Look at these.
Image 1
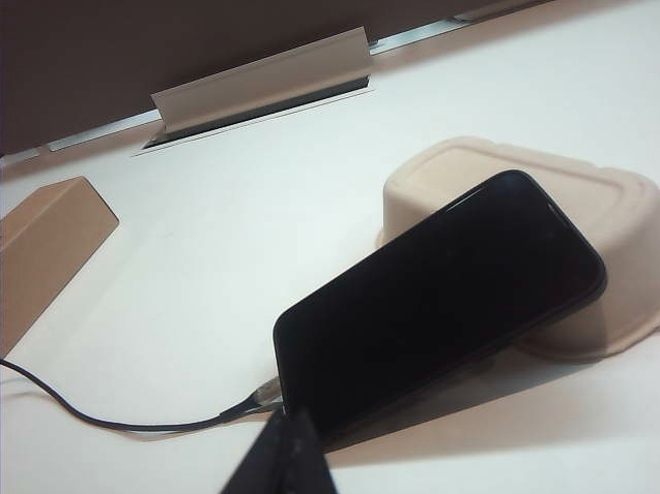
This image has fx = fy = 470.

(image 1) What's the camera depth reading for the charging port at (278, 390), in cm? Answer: Around 26.7 centimeters.
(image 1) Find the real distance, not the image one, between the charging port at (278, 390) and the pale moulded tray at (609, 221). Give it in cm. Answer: I'd say 19.1 centimeters.
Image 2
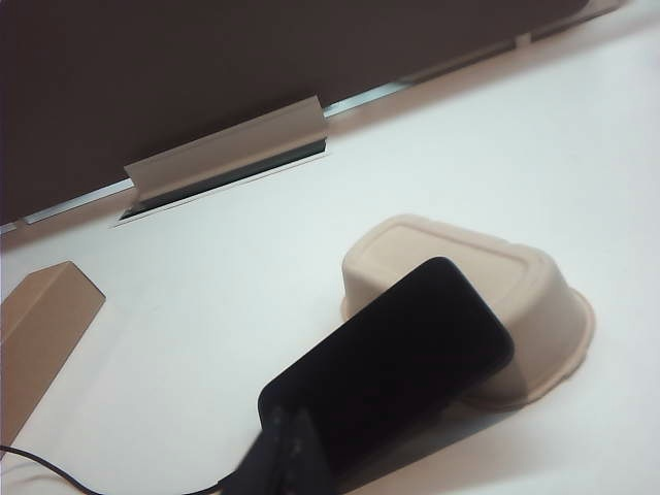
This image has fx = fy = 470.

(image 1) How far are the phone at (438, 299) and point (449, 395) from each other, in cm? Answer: ~5.2 centimeters
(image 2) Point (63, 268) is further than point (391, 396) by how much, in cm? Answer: 27.5 centimeters behind.
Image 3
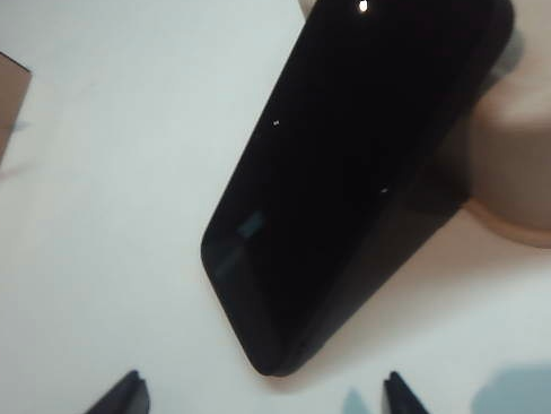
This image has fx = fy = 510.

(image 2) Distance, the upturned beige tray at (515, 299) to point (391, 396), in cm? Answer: roughly 9.3 centimeters
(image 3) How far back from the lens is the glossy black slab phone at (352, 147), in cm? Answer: Around 17.8 centimeters.
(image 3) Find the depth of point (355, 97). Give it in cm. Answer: I'd say 17.9 centimeters.
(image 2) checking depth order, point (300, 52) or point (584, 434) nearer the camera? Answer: Looks like point (584, 434).
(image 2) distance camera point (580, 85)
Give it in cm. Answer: It's 57.4 centimeters away.
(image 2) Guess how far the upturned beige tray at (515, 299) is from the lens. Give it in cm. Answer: The depth is 28.0 centimeters.
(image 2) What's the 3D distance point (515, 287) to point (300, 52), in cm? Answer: 57.1 centimeters or so.
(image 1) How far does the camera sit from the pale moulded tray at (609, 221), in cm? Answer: Estimated at 22.2 centimeters.
